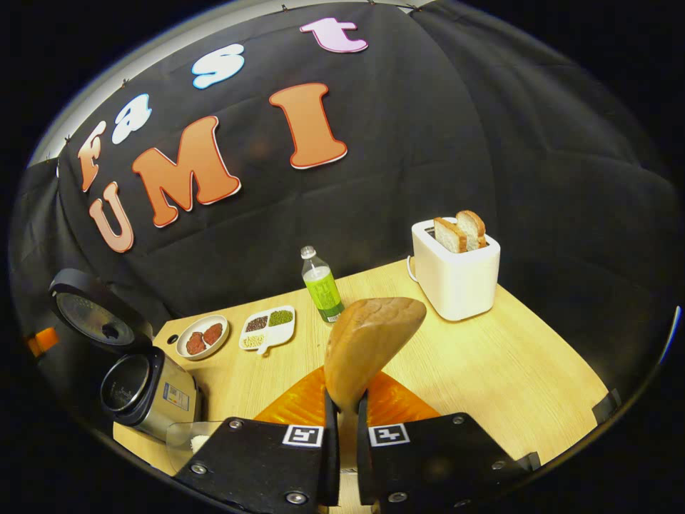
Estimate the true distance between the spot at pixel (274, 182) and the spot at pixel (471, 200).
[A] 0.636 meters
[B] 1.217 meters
A
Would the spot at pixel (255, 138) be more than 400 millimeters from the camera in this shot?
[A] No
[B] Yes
B
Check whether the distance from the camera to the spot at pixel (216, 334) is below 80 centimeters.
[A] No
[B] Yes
B
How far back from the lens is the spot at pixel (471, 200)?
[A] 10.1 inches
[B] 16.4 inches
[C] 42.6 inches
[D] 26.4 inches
D
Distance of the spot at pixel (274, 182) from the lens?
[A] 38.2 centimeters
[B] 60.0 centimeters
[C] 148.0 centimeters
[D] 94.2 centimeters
B
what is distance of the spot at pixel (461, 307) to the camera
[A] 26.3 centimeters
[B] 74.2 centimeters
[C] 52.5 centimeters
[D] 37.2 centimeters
D
